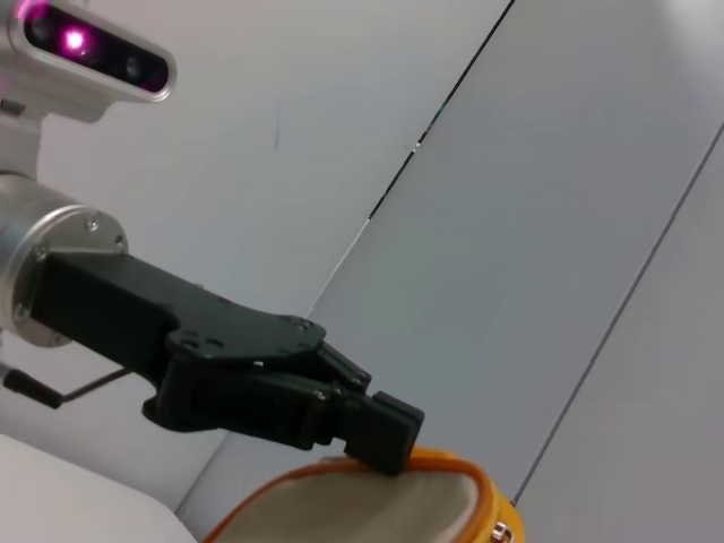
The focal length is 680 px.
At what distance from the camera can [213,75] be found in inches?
29.40

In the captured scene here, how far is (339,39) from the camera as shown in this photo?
2.690 ft

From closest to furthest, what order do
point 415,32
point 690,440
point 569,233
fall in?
point 690,440
point 569,233
point 415,32

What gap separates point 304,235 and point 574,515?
0.460 metres

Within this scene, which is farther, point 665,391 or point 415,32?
point 415,32

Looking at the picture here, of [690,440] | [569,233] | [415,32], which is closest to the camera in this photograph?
[690,440]

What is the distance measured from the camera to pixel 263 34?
767 mm

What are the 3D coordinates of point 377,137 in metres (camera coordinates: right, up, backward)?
(0.010, 0.174, -0.877)

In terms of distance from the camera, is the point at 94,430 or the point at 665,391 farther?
the point at 94,430

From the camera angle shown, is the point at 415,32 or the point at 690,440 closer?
the point at 690,440

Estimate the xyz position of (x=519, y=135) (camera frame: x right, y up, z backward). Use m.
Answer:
(0.172, 0.158, -0.787)

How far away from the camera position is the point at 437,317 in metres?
0.735

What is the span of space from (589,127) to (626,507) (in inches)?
15.33

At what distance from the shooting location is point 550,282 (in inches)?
26.14

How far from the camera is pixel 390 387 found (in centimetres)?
72.6

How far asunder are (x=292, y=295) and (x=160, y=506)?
28.6cm

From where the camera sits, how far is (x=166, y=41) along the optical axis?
2.328 ft

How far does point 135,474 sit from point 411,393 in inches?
13.44

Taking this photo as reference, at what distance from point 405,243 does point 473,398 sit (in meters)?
0.237

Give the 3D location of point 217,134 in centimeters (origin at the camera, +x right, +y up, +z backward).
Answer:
(-16.9, 15.5, -76.6)

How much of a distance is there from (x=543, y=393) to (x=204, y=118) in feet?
1.498

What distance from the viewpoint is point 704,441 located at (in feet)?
1.674

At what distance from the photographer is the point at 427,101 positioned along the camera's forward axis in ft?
2.957
